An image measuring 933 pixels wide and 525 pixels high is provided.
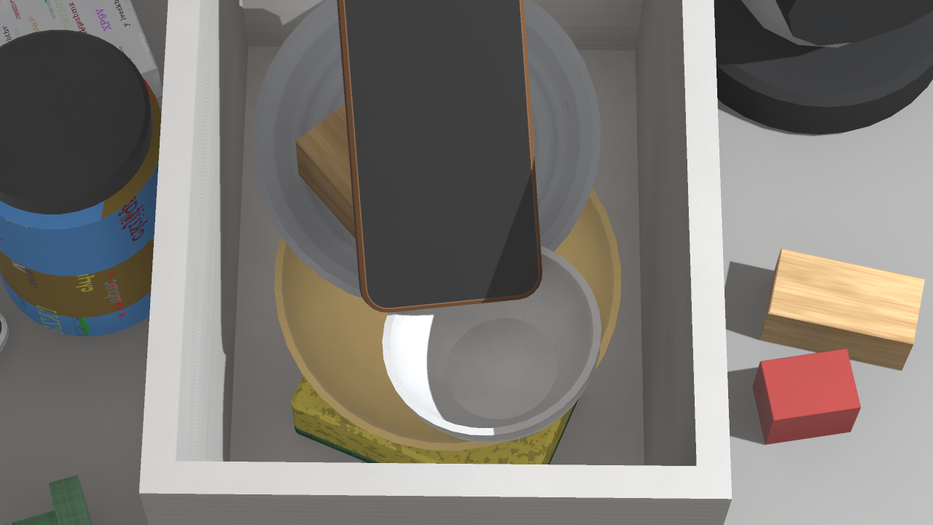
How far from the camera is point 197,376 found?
0.970 m

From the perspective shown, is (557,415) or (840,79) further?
(840,79)

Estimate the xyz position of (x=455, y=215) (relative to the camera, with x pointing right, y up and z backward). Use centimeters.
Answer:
(-0.4, 1.8, -100.8)

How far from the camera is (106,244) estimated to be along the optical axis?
106.3cm

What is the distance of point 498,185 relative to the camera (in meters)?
1.010

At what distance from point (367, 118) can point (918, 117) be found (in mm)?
314

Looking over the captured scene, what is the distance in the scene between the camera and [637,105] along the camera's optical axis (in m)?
1.188

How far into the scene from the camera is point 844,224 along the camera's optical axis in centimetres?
117.4

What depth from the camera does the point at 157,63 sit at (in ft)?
3.945

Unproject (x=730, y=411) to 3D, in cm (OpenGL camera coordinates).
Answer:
(11.4, -6.4, -113.8)

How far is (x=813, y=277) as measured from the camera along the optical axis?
3.706 feet

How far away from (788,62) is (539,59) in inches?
5.90

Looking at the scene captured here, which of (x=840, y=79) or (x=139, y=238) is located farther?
(x=840, y=79)

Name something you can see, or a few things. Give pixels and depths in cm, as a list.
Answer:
- bowl [498, 358]: 103.4 cm

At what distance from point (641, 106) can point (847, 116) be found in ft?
0.306

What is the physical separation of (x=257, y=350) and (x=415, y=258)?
16.0 cm

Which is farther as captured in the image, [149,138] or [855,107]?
[855,107]

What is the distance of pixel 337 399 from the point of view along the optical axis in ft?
3.510
